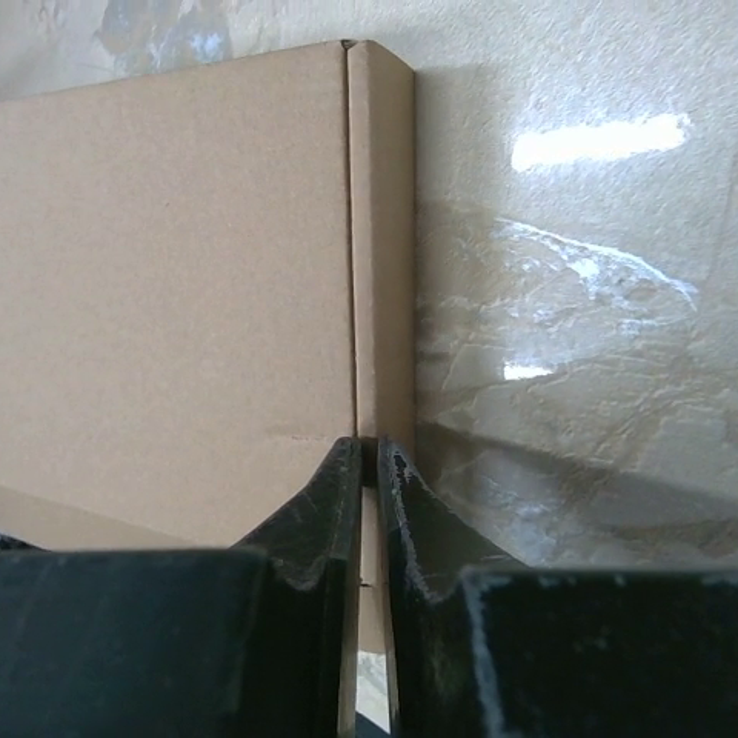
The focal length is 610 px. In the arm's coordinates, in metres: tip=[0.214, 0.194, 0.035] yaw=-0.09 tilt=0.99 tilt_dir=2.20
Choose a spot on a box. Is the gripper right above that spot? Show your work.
Box: at (157, 268)
Going straight down, the gripper lands at: (441, 429)
Gap right in the picture ≈ -0.057 m
Gap up in the picture ≈ 0.044 m
Picture right, in the arm's axes = (cos(yaw), sin(yaw)) = (cos(-0.09), sin(-0.09)) = (0.996, -0.090)
Picture up, in the arm's axes = (-sin(yaw), cos(yaw)) = (0.090, 0.996)
Move = gap right × picture right + gap up × picture up = -0.057 × (0.996, -0.090) + 0.044 × (0.090, 0.996) = (-0.053, 0.049) m
Goal = tip + move = (0.214, 0.194) + (-0.053, 0.049) = (0.161, 0.243) m
Length of the move = √((-0.053)² + 0.049²) = 0.072 m
Lined up (within 0.02 m)? 0.072 ≥ 0.02, so no
